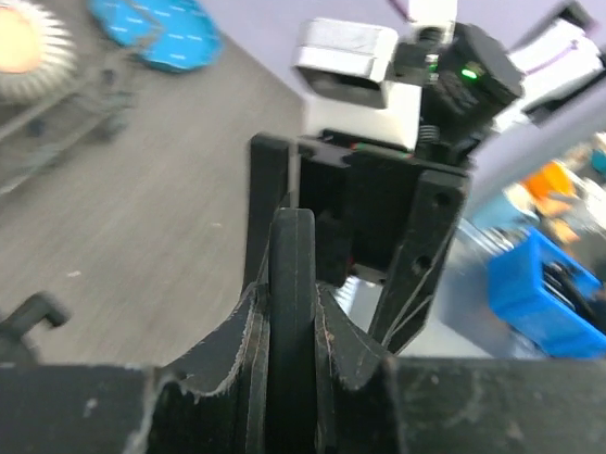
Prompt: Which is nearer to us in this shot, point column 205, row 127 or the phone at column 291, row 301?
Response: The phone at column 291, row 301.

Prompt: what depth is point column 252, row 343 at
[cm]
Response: 8.8 centimetres.

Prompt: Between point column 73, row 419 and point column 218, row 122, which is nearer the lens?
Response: Point column 73, row 419.

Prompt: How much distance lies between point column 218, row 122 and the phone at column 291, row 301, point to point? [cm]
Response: 59.7 centimetres.

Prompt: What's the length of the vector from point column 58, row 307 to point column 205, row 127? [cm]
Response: 44.3 centimetres.

